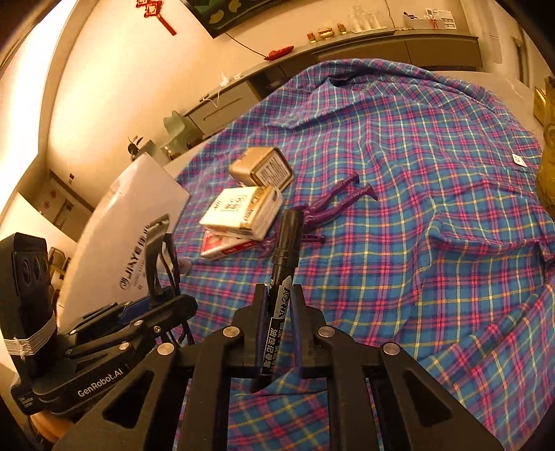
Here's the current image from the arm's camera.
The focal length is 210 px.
Question: Please estimate how far pixel (189,62) lies from pixel (330,279).
a: 3.474 meters
b: 2.026 meters
Answer: b

Question: Which is at a greater distance from the camera, pixel (189,62) or pixel (275,229)?
a: pixel (275,229)
b: pixel (189,62)
Answer: b

Question: What's the depth of pixel (155,195) in this frame?
a: 0.195 meters
b: 0.303 meters
Answer: b

Question: Is pixel (391,207) more than 0.3 meters from where the picture was taken?
a: No
b: Yes
Answer: a

Question: Tell me how far into the scene pixel (330,279) sits, measured from the camera.
a: 0.084 meters
b: 0.284 meters
c: 0.154 meters
d: 0.045 meters
Answer: c

Question: the depth at pixel (369,267)?
a: 0.142 meters
b: 0.443 meters
c: 0.251 meters
Answer: a

